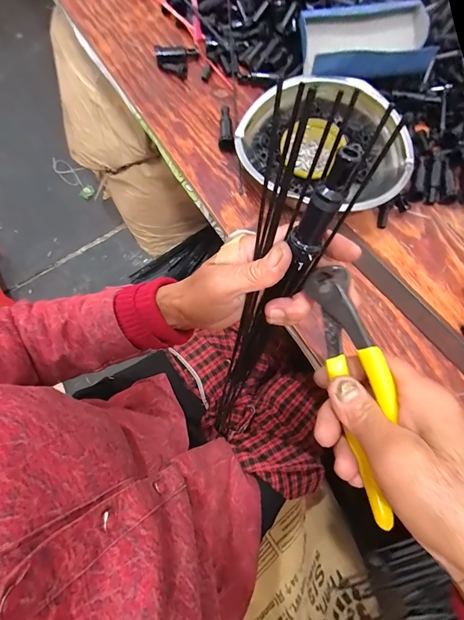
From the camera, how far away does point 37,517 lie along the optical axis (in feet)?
0.549

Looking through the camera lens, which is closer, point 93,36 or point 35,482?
point 35,482

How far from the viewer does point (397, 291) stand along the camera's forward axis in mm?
417

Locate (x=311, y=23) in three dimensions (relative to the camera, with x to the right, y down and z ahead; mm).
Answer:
(111, -397, 459)

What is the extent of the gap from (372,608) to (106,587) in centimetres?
49.2

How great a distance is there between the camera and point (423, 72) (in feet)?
1.482

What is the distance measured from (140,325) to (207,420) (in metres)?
0.316

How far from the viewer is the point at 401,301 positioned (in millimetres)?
417

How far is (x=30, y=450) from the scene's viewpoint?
7.52 inches

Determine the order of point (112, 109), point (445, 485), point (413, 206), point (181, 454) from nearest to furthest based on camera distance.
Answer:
point (445, 485) < point (181, 454) < point (413, 206) < point (112, 109)

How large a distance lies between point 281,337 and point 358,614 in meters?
0.453

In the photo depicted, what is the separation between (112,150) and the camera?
2.937 feet

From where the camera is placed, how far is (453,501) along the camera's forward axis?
133mm

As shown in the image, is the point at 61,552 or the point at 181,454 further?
the point at 181,454

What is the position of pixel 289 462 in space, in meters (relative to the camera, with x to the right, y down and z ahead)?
(0.095, 0.252, 0.518)

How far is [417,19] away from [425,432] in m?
0.588

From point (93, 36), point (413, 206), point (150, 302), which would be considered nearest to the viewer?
point (150, 302)

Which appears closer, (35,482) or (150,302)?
(35,482)

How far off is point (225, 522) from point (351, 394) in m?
0.328

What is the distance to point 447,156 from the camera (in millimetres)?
461

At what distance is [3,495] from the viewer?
16.4 cm

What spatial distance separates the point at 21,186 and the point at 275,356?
4.926 ft

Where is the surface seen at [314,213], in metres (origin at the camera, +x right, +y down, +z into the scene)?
(0.051, -0.059, 0.198)
